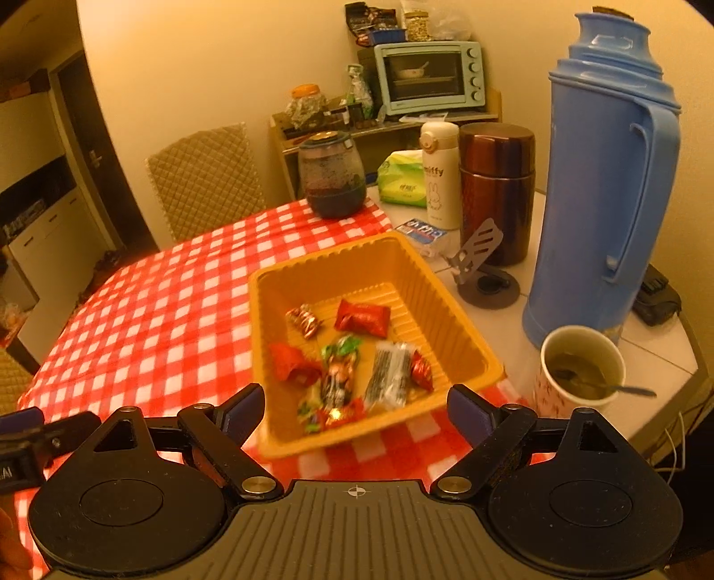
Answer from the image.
Question: Looking from the camera, on which side of the spoon at pixel (563, 375) would you find the white bottle at pixel (440, 138), left or right?
A) left
B) right
Answer: A)

Question: To carry something from the white bottle at pixel (440, 138) over to the spoon at pixel (563, 375), which direction in the camera image does the arm travel, right or left?
A) left
B) right
Answer: B)

Question: In pixel coordinates with the origin at the top-left and y increasing downward, which has the larger y value: the spoon at pixel (563, 375) or the white bottle at pixel (440, 138)?
A) the spoon
B) the white bottle
Answer: A)

Question: If a depth map placed the white bottle at pixel (440, 138) at the distance where the spoon at pixel (563, 375) really is, would the mapped distance for the white bottle at pixel (440, 138) be too low or too high?
A) too low
B) too high
Answer: A)

